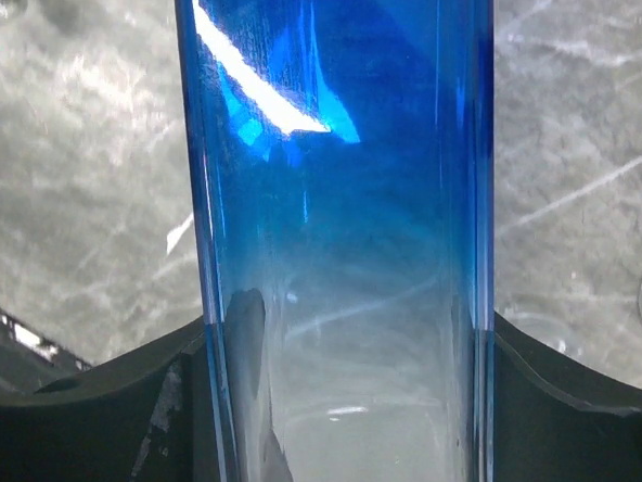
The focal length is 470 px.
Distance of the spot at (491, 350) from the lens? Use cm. 10.0 cm.
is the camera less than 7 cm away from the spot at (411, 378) No.
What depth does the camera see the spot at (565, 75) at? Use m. 0.248 m or so.
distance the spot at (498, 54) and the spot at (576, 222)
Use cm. Roughly 11.0 cm in a straight line.
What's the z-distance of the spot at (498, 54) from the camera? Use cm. The camera is 24.9 cm from the spot at (498, 54).
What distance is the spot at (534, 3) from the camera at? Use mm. 239 mm, roughly.
